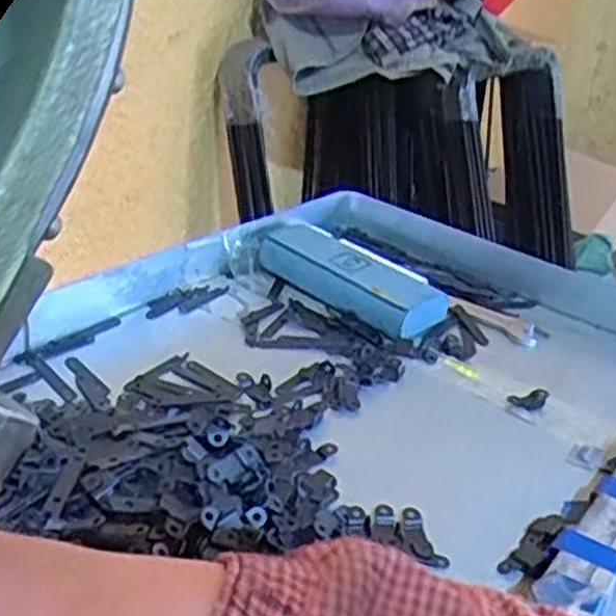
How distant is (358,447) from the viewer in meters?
0.50

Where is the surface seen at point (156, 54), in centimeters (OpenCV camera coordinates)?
(-26.3, -44.0, 143.8)

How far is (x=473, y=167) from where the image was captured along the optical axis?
1.63m

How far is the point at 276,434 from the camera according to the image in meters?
0.50

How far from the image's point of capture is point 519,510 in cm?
46.8

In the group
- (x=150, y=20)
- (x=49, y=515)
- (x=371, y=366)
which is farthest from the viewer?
(x=150, y=20)

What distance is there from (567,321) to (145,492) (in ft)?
1.26

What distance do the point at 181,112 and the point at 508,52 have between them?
60.7 cm

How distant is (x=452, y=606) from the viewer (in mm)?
283

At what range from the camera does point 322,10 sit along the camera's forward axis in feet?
4.85

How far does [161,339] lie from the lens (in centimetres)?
60.0

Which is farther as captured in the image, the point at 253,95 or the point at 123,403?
the point at 253,95

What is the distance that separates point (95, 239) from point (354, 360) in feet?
3.34

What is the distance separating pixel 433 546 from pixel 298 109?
1445mm

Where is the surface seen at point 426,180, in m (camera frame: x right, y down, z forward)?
(0.246, -0.265, 1.702)

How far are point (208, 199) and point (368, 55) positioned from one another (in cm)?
44.6

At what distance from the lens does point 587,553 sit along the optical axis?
0.41 m

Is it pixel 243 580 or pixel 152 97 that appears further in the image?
pixel 152 97

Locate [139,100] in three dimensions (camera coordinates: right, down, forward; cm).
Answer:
(-29.2, -36.1, 144.1)

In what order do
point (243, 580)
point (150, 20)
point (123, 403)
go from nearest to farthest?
point (243, 580)
point (123, 403)
point (150, 20)

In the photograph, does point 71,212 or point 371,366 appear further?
point 71,212

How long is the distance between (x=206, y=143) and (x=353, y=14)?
15.01 inches

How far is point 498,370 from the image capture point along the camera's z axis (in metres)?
0.60
